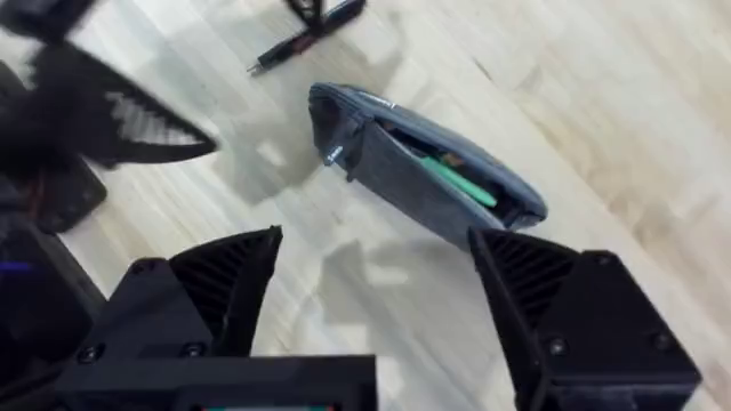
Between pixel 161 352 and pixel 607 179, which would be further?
pixel 607 179

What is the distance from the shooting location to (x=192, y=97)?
447 millimetres

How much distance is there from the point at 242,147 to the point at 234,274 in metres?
0.31

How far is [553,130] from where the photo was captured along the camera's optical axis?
422 millimetres

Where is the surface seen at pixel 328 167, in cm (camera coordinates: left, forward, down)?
(4.4, 43.2, -3.3)

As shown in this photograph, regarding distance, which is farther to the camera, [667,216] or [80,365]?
[667,216]

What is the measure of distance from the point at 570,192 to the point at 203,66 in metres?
0.40

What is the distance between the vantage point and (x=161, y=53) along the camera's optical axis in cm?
45.2

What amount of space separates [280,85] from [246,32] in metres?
0.07

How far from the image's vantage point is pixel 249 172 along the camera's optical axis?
0.44 m

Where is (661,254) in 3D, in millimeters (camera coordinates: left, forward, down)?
(-286, 410, 54)

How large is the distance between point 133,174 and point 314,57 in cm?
23.0

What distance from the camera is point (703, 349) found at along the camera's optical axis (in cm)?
40.4

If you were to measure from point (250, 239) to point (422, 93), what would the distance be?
0.31m

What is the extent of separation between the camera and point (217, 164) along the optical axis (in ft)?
1.45

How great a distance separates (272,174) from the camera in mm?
437

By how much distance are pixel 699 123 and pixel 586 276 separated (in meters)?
0.40

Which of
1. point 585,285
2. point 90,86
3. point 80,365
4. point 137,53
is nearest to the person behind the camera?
point 80,365

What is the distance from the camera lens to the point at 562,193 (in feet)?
1.37

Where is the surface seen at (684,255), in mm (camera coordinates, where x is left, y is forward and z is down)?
(-308, 409, 55)

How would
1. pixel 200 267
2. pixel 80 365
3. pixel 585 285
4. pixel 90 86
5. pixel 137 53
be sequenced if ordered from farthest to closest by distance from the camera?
pixel 137 53, pixel 90 86, pixel 200 267, pixel 585 285, pixel 80 365

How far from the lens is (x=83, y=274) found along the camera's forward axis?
0.44m

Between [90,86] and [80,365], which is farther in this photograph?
[90,86]
